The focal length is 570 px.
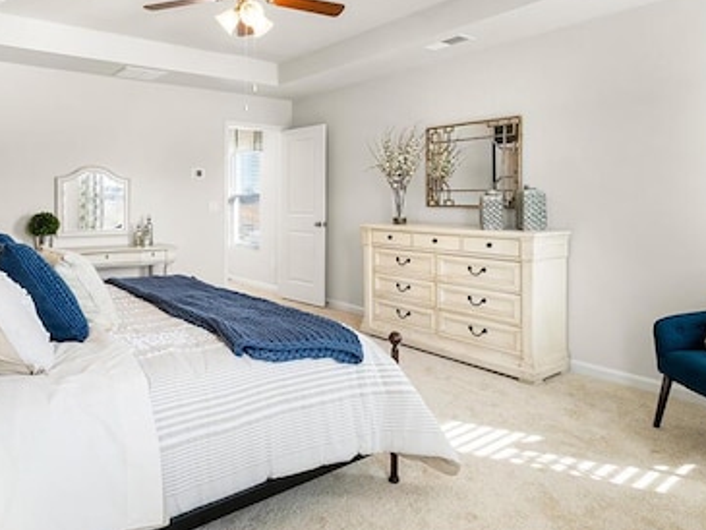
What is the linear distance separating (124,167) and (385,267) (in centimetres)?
271

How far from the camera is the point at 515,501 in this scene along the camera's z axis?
2.34 metres

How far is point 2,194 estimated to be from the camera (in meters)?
4.65

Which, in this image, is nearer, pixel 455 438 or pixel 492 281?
pixel 455 438

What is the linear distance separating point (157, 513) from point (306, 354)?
2.38 ft

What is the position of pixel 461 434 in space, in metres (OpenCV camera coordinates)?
(0.54, 0.87, 3.01)

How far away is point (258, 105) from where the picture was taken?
6.31 metres

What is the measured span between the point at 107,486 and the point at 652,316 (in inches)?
136

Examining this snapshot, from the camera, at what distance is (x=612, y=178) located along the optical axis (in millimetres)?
3963

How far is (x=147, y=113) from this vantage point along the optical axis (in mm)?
5451

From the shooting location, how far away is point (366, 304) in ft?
16.8

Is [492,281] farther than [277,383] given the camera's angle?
Yes

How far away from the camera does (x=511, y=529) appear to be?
2.15 m

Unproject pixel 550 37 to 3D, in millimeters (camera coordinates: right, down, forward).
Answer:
(1385, -1624, 4204)

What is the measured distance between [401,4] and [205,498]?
3.68 meters

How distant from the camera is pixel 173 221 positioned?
5734mm

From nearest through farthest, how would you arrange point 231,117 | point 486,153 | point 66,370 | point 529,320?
point 66,370, point 529,320, point 486,153, point 231,117

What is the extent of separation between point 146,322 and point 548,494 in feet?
5.98

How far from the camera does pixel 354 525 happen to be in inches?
82.8

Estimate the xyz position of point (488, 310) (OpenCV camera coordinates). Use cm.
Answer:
(94, 32, 416)

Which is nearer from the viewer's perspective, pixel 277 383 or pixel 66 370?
pixel 66 370

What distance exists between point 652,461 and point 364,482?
1.37 meters

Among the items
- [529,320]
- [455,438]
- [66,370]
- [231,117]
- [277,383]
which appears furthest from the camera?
[231,117]
